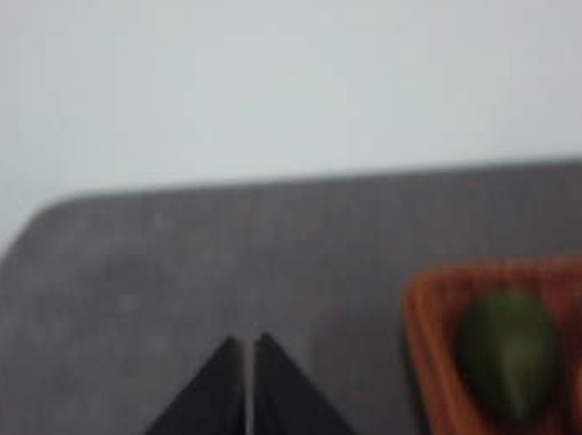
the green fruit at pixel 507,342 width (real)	0.053m
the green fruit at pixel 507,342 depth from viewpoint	0.415m
